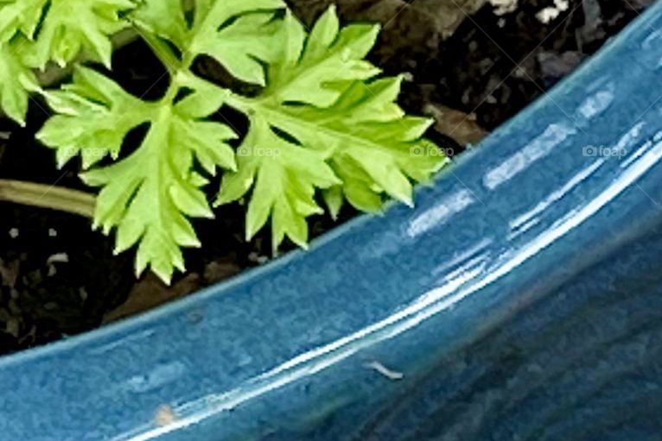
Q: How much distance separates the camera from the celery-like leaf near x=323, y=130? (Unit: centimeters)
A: Its depth is about 46.0 cm.
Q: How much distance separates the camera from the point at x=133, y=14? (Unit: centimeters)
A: Its depth is about 46.8 cm.
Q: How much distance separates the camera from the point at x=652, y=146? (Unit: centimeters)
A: Its depth is about 44.0 cm.
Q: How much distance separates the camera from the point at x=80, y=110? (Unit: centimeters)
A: Its depth is about 46.7 cm.
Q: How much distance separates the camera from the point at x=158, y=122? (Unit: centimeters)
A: Its depth is about 46.3 cm.
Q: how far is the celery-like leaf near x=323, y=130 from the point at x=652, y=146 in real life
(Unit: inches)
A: They're about 2.3 in apart.
